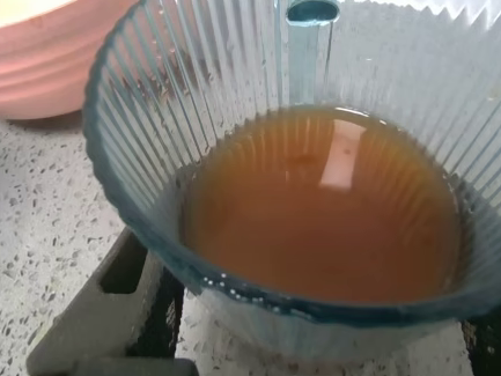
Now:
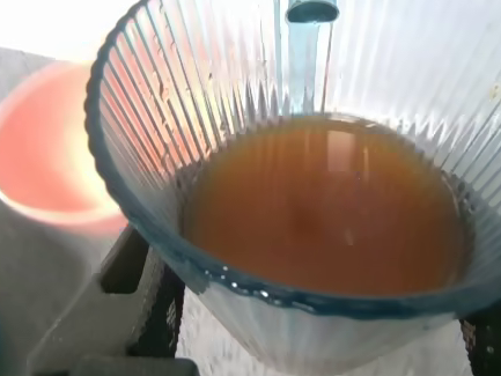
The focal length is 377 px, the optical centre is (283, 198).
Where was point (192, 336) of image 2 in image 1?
hidden
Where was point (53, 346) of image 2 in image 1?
on the gripper
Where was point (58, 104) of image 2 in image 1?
out of view
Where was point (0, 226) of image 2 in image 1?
out of view
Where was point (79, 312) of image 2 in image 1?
on the gripper
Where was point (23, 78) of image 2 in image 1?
out of view
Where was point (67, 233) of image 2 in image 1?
out of view
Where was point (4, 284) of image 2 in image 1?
out of view
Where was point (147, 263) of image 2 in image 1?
on the gripper
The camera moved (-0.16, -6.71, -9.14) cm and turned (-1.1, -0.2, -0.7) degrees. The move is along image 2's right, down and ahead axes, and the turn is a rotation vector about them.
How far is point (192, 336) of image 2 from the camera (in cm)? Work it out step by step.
Same point in image 1: hidden, so can't triangulate
Depth ≈ 24.9 cm
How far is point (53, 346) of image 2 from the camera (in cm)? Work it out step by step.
Same point in image 1: it moves with the camera, so can't triangulate
Depth ≈ 6.7 cm
